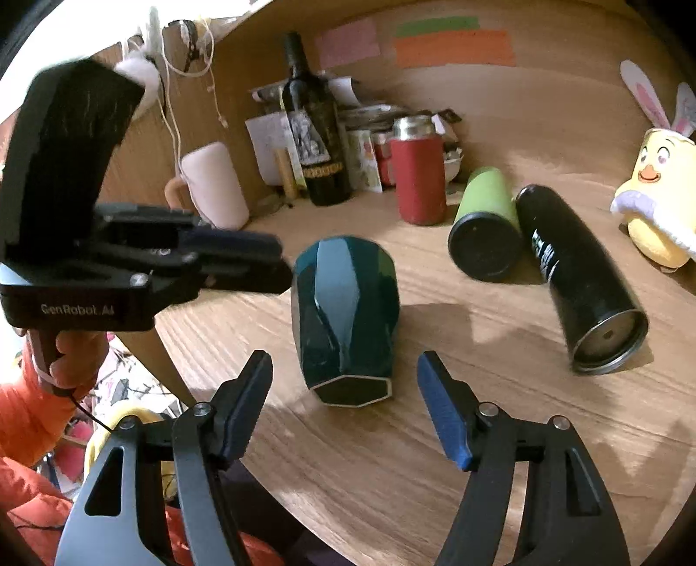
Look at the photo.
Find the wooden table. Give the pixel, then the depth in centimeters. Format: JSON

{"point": [435, 457], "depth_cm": 12}

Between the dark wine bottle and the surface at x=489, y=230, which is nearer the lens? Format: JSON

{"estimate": "surface at x=489, y=230"}

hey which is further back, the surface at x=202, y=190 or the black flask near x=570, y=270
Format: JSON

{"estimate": "surface at x=202, y=190"}

